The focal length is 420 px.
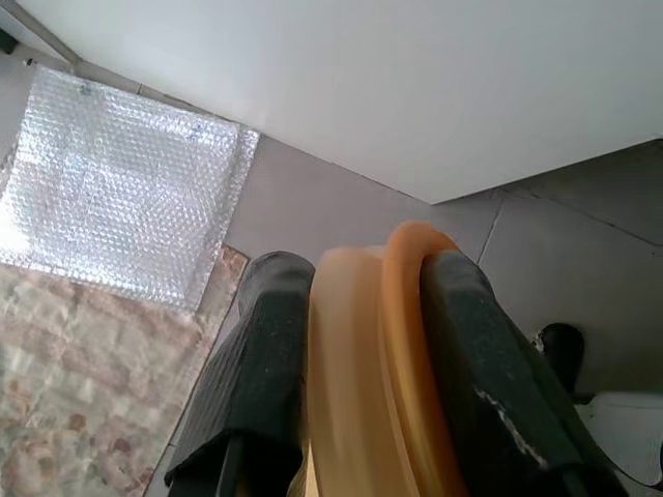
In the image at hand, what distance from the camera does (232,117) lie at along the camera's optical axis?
0.596 meters

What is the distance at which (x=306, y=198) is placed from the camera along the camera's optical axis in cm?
63.2

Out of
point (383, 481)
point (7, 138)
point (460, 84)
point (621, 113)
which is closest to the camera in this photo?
point (383, 481)

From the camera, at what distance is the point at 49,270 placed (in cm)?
59.7

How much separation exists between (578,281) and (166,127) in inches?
26.95

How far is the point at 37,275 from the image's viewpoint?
1.959 ft

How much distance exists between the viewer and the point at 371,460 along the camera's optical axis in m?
0.065

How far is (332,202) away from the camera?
25.08 inches

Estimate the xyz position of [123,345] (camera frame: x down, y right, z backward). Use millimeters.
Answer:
(145, -312, -615)

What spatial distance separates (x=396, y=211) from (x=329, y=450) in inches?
23.44

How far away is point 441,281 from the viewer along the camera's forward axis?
7.7cm

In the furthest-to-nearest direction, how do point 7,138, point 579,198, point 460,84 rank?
point 579,198, point 7,138, point 460,84

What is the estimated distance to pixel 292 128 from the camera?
0.528m

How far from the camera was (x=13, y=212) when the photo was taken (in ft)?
1.928

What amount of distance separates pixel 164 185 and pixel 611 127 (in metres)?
0.543

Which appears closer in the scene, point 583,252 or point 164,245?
point 164,245

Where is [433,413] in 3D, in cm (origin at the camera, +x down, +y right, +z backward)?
(2.6, 1.5, -6.6)

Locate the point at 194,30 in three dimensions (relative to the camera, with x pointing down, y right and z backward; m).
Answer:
(-0.179, -0.117, -0.344)

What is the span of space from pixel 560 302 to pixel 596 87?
0.543 meters

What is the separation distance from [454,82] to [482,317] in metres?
0.240

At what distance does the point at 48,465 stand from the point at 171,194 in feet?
1.440

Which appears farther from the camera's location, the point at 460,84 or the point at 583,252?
the point at 583,252

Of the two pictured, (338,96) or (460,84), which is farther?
(338,96)
